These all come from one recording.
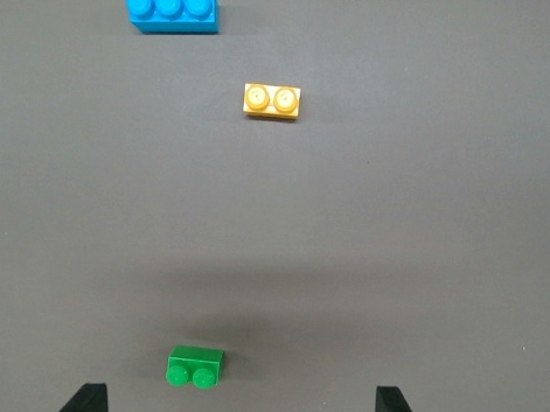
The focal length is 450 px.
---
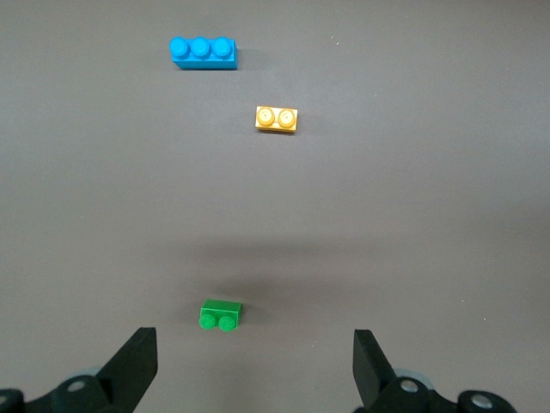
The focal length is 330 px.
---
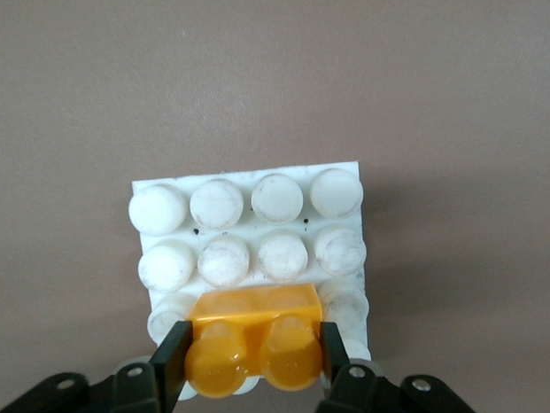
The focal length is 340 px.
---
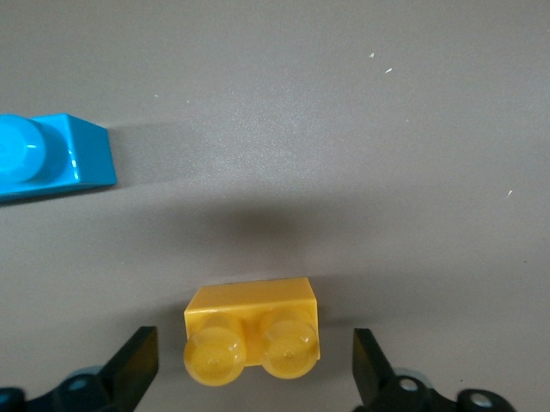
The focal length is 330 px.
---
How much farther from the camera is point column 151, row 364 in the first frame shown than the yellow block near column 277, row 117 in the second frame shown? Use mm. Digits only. 82
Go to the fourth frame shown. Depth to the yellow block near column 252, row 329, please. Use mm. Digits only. 154
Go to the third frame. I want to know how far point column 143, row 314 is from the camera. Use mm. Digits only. 211
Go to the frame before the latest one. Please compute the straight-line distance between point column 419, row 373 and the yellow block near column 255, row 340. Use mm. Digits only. 133
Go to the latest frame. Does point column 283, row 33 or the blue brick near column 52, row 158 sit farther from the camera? point column 283, row 33
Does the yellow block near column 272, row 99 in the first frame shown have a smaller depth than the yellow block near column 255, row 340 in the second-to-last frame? no
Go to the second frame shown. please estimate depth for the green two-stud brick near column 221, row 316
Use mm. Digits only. 545
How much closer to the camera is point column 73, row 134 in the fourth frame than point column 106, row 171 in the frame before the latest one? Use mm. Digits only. 53
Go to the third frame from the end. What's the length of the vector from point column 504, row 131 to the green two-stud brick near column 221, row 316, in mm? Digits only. 555
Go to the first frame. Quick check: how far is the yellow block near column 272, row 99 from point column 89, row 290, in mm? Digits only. 330
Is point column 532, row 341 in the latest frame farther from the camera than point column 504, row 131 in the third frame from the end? no
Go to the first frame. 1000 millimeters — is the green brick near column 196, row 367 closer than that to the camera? yes
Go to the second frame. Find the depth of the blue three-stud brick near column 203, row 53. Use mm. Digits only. 480
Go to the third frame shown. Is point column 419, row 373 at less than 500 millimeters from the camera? yes
